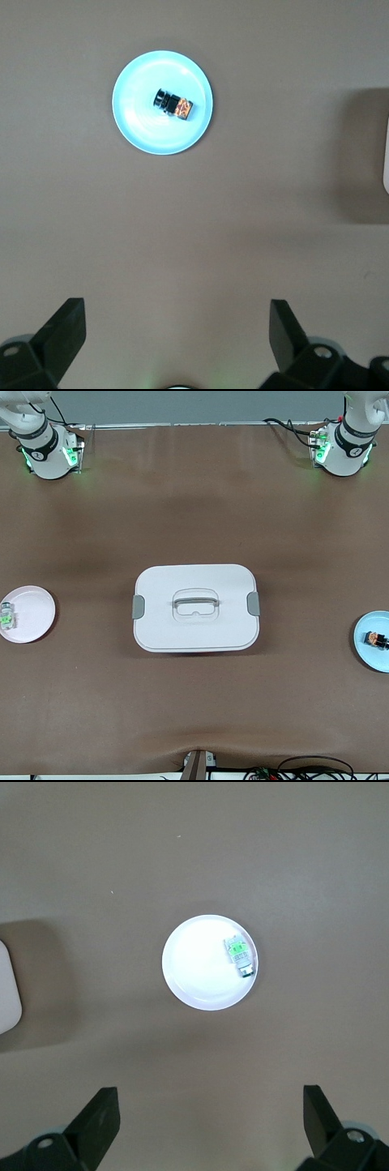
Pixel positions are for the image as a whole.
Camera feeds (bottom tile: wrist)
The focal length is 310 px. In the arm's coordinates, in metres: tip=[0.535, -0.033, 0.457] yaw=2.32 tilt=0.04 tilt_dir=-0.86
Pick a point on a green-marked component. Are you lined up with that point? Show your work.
Green-marked component: at (240, 954)
Going straight down, the gripper lands at: (234, 980)
Offset right in the image: about 0.014 m
Offset up in the image: about 0.053 m
Image right, in the arm's axes = (cos(yaw), sin(yaw)) = (cos(2.32), sin(2.32)) = (-0.681, 0.732)
Image up, in the arm's axes = (-sin(yaw), cos(yaw)) = (-0.732, -0.681)
Move = offset right * image right + offset up * image up = 0.014 * (-0.681, 0.732) + 0.053 * (-0.732, -0.681) = (-0.048, -0.026) m
New position = tip + move = (0.535, -0.033) + (-0.048, -0.026) = (0.487, -0.059) m
Length of the move = sqrt((-0.048)^2 + (-0.026)^2) = 0.055 m
Lined up (within 0.02 m)? 0.055 >= 0.02, so no
